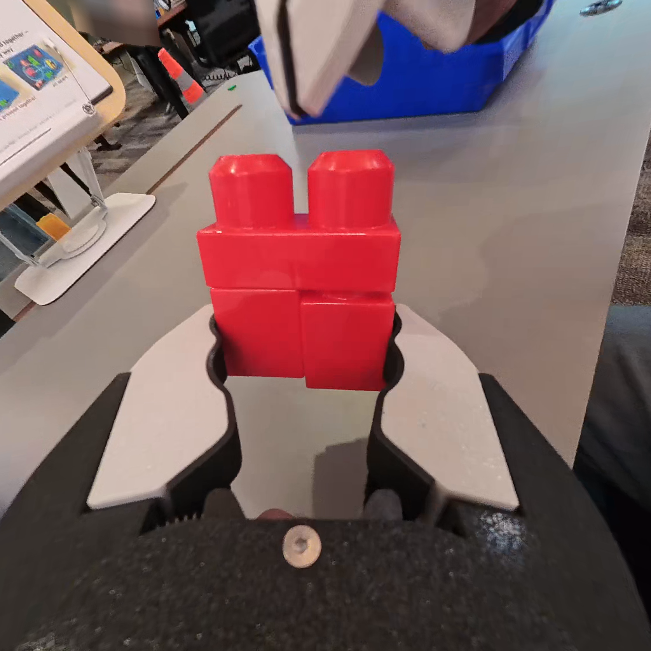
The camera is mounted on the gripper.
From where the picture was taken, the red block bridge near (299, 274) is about 9.9 centimetres away.
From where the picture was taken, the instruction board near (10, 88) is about 32.7 centimetres away.
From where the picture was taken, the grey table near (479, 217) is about 25.3 centimetres away.
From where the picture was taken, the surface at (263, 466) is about 19.1 centimetres away.
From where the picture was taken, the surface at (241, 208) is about 9.3 centimetres away.
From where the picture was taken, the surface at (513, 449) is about 7.1 centimetres away.
